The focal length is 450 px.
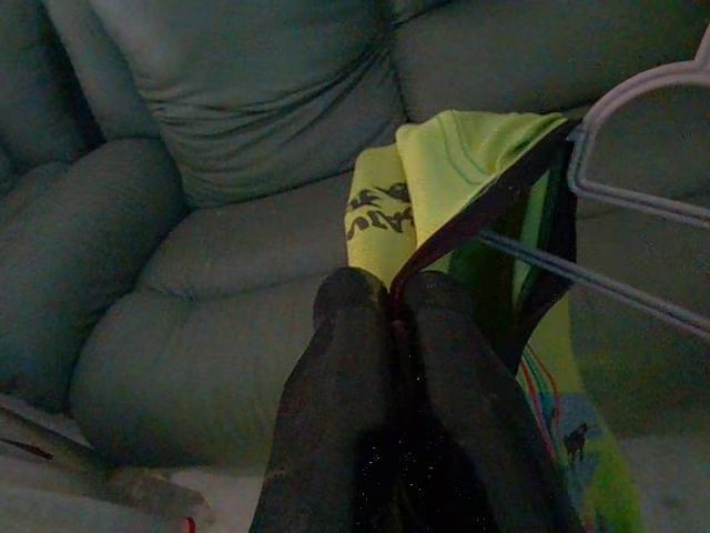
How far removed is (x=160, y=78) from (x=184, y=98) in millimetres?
58

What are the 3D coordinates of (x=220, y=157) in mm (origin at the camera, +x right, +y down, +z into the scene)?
(-277, -216, 890)

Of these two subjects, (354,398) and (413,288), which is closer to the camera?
(354,398)

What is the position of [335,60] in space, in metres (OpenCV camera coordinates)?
(-0.044, -0.385, 0.836)

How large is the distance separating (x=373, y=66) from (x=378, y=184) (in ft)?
2.646

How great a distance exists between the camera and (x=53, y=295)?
0.652 metres

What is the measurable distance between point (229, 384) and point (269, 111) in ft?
1.739

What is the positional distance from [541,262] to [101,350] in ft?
2.245

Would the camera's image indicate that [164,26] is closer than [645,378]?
No

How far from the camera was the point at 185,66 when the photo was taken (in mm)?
831

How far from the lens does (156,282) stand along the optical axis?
0.772 m

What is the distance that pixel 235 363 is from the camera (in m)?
0.576

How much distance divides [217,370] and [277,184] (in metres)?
0.430

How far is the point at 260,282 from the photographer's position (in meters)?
0.707

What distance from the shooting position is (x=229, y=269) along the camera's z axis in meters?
0.744

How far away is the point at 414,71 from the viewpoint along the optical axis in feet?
2.812

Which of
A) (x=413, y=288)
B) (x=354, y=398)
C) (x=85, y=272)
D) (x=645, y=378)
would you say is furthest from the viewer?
(x=85, y=272)

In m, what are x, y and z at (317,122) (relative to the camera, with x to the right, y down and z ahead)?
(-0.080, -0.276, 0.863)

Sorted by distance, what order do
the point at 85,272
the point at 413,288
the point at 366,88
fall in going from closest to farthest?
the point at 413,288 → the point at 85,272 → the point at 366,88

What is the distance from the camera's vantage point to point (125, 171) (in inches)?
33.80

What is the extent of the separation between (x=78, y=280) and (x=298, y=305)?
368mm

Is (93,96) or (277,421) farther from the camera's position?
(93,96)

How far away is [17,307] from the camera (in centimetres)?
62.0
